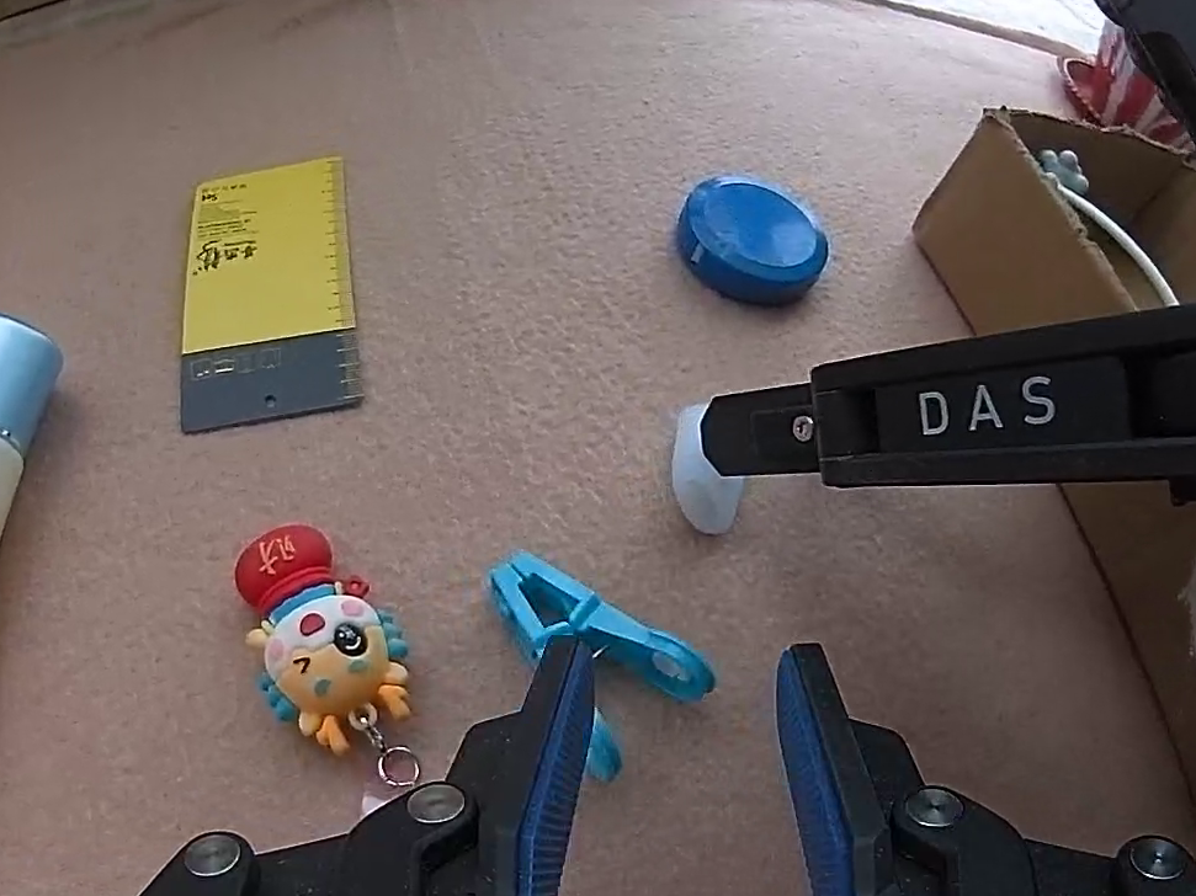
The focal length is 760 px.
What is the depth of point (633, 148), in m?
0.25
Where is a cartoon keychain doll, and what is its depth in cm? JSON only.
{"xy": [317, 643], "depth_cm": 12.9}
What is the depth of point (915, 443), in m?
0.10
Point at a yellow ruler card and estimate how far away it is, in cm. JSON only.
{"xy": [267, 292], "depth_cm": 18.1}
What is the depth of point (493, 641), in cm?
15.8
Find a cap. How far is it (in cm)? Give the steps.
Pixel: (707, 489)
Endpoints: (676, 422), (729, 529)
Span in pixels = √((729 - 676)² + (529 - 422)²) = 119 px
Real span ≈ 2.9 cm
Distance = focal length × real span / span in pixels = 760 × 2.9 / 119 = 18.5 cm
